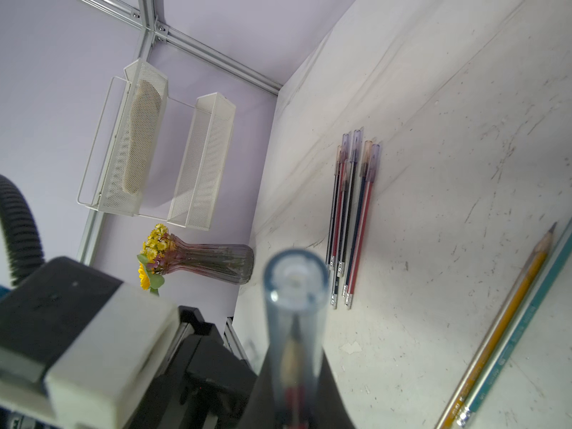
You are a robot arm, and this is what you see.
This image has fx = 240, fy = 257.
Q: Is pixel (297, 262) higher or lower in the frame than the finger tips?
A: Higher.
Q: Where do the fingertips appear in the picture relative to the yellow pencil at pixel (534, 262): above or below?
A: Below.
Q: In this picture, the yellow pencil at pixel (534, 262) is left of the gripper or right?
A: Right.
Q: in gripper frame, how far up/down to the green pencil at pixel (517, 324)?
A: 4.6 centimeters down.
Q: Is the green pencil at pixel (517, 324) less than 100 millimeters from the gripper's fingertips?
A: No.
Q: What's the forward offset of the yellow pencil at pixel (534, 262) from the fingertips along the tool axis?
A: 6.4 centimeters.
